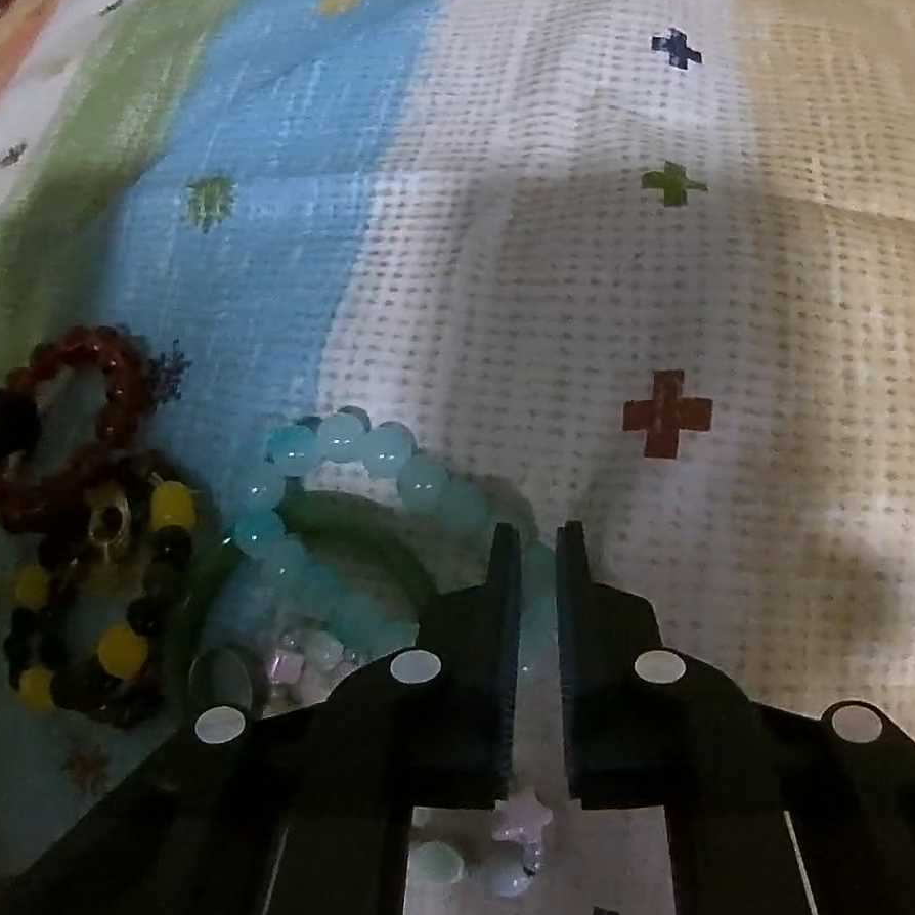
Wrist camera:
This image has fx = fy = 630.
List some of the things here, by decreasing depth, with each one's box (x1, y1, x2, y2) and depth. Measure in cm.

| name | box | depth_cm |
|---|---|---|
| green bangle | [165, 489, 438, 704] | 13.3 |
| light blue bead bracelet | [230, 407, 556, 671] | 12.4 |
| black and yellow bracelet | [3, 461, 198, 729] | 11.7 |

